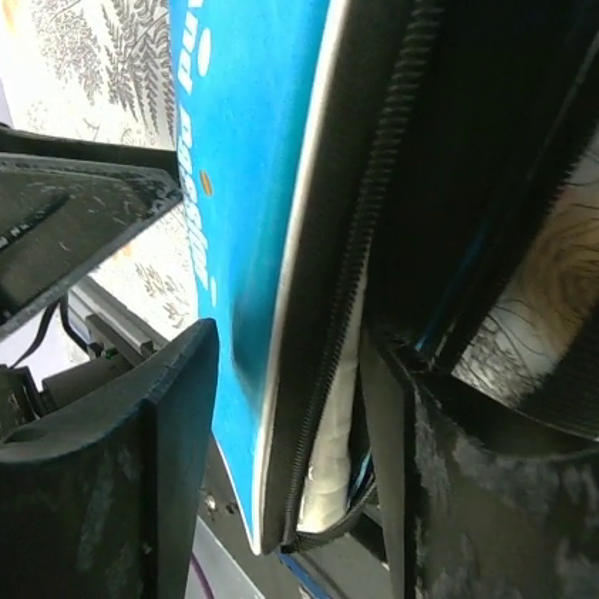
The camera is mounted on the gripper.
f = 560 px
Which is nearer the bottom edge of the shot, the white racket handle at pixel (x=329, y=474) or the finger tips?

The white racket handle at pixel (x=329, y=474).

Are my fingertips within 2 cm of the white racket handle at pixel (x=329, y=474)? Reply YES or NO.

NO.

